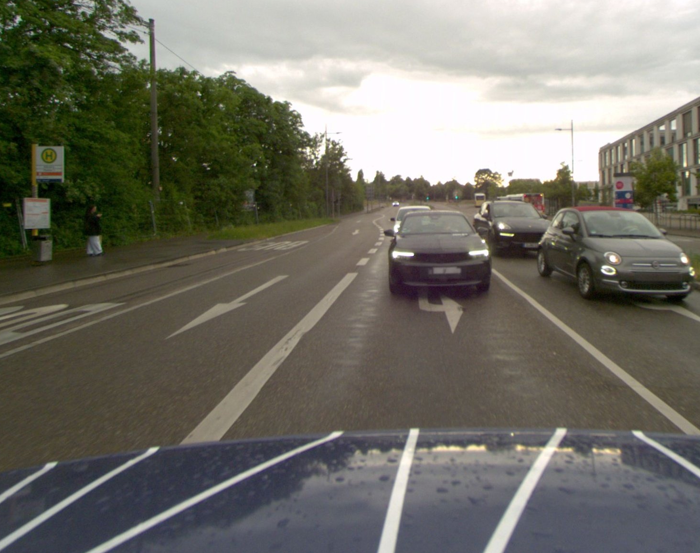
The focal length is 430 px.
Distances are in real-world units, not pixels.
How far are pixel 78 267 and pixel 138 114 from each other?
14.8 m

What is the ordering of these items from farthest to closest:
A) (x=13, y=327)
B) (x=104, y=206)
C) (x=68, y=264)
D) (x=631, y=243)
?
1. (x=104, y=206)
2. (x=68, y=264)
3. (x=13, y=327)
4. (x=631, y=243)

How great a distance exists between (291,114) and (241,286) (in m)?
35.3

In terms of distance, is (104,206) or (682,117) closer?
(104,206)

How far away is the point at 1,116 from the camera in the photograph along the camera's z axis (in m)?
13.9

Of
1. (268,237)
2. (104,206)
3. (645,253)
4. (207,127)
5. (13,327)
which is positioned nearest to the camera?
(645,253)

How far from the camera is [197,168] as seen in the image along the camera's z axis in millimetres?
27661

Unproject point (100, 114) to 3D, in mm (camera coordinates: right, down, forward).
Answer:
(-9615, -6452, 17987)

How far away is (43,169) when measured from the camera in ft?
43.0

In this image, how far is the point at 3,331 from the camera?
305 inches

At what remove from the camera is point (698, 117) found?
154 ft

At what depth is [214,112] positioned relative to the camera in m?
31.8

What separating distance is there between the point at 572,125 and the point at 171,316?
43.7m

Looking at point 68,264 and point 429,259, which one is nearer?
point 429,259

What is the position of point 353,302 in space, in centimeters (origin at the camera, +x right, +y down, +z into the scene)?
(13, 41, 797)

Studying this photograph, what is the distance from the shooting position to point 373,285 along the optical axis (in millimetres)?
9393

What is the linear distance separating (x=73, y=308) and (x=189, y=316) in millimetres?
2872

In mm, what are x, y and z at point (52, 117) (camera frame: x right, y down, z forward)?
(-9648, -5367, 15435)

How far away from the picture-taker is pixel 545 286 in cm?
836

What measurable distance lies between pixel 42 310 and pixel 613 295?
9.94 m

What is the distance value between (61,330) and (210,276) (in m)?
4.95

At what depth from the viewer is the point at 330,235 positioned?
86.5 ft

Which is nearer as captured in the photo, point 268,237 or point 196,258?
point 196,258
